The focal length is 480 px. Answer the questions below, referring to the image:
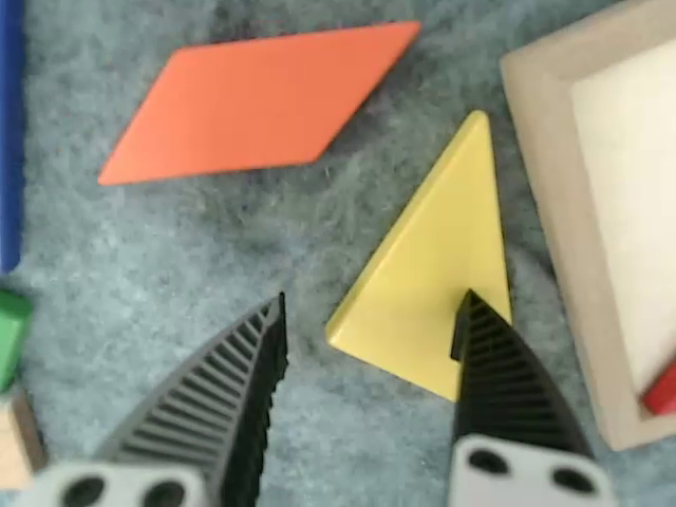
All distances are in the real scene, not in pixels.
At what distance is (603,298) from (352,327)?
61 millimetres

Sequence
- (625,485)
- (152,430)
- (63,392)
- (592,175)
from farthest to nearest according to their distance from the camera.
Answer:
(625,485), (63,392), (592,175), (152,430)

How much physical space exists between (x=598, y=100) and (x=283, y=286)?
0.260ft

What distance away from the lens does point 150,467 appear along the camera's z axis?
0.229ft

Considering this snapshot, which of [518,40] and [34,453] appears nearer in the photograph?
[518,40]

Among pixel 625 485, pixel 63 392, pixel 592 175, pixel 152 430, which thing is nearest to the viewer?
pixel 152 430

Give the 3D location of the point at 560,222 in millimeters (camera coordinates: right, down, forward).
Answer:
(51, -6, 106)

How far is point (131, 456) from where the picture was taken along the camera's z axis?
0.076 m

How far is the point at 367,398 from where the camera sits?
139 millimetres

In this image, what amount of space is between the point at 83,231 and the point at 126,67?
40mm

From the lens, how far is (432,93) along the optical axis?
0.097 metres

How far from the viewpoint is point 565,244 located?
0.109m

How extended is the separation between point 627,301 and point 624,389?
0.026 meters

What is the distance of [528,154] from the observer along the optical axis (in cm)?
10.1

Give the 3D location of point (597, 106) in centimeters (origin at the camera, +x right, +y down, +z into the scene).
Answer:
(5.3, -2.8, 9.5)

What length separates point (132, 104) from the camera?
0.096 m

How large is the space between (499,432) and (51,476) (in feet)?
0.224

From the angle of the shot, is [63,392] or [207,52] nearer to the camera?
[207,52]

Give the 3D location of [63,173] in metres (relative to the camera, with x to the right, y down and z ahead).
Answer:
(-0.057, -0.016, 0.104)

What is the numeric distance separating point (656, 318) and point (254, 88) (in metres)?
0.112

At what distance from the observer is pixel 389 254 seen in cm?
10.7

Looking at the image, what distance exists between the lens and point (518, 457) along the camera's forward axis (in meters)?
0.070
